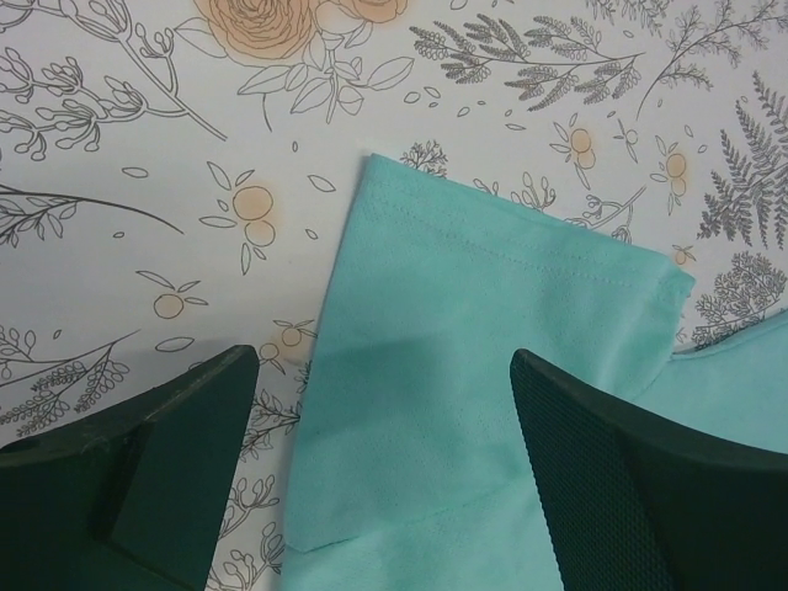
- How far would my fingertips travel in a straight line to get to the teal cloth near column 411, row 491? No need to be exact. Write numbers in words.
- Seven centimetres.
